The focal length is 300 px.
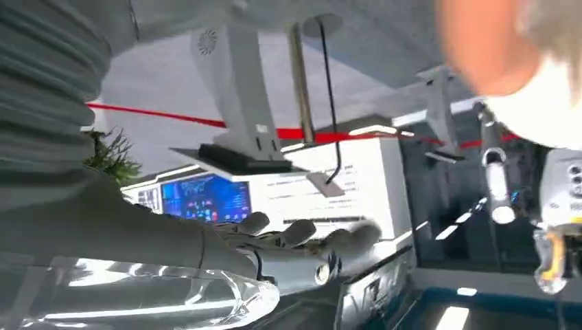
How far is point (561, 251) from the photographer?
1.282 metres

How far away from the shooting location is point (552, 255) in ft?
4.241

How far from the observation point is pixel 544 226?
52.18 inches
